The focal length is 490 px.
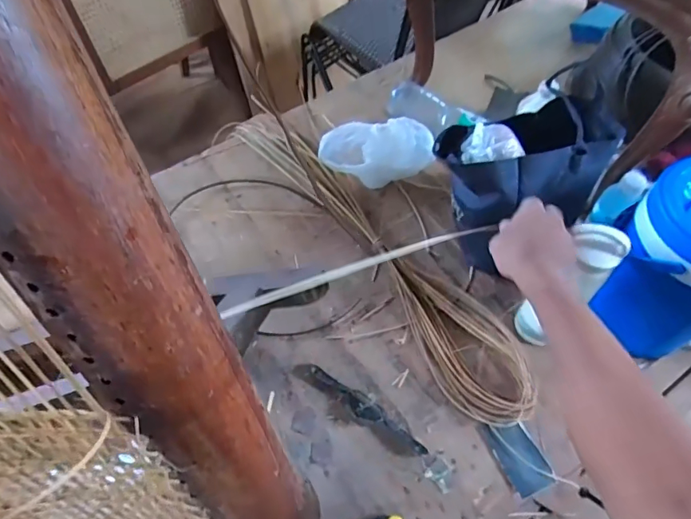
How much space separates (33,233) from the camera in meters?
0.210

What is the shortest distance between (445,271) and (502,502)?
353mm

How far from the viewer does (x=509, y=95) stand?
97.5 cm

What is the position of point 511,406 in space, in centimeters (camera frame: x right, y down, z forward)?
(22.3, 19.6, 65.3)

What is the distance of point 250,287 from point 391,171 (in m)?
0.373

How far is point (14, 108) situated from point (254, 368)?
0.580 m

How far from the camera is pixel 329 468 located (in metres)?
0.645

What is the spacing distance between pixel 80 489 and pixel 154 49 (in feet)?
4.900

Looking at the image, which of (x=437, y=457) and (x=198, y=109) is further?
(x=198, y=109)

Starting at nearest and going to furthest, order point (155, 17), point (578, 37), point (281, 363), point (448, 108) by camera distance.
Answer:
point (281, 363) → point (448, 108) → point (578, 37) → point (155, 17)

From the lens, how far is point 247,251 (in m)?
0.838

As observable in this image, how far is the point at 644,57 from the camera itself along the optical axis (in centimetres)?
88.3

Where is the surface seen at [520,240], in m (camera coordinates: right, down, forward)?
(0.185, -0.020, 0.515)

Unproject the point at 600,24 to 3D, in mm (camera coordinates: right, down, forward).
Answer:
(560, -516, 1069)

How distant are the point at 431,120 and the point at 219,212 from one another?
44.3 centimetres

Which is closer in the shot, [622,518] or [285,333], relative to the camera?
[622,518]

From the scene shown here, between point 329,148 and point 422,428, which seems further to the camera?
point 329,148

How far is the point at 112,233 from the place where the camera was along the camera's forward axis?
0.730 ft

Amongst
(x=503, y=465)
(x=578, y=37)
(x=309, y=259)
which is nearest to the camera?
(x=503, y=465)

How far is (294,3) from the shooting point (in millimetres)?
1564

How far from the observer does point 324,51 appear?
60.80 inches

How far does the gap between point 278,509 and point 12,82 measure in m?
0.323

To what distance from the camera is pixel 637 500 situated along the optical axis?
1.113 ft
